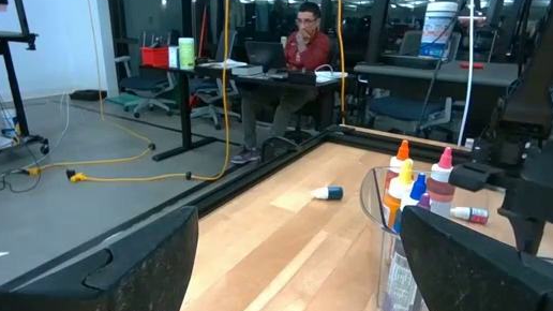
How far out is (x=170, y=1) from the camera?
4227mm

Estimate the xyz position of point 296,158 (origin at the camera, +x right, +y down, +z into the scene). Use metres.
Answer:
(0.040, 0.006, 0.719)

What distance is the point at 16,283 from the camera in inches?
58.93

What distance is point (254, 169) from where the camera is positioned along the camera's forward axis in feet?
2.02

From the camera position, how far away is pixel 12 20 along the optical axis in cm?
261.2

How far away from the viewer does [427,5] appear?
4.561ft

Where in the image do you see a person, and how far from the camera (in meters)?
(308, 40), 2.490 meters

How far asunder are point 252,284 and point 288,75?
1.95 m

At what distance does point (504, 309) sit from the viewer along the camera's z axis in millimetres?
66

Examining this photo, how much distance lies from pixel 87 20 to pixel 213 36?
6.603 ft

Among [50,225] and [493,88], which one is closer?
[493,88]

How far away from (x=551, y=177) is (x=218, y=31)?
372.2 centimetres

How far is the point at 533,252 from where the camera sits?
1.032ft

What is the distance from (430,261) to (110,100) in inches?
204.68

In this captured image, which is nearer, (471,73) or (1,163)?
(471,73)

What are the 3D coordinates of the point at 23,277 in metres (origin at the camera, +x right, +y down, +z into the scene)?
(-1.155, 0.554, 1.531)

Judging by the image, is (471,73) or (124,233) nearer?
(471,73)

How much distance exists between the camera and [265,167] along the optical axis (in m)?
0.63
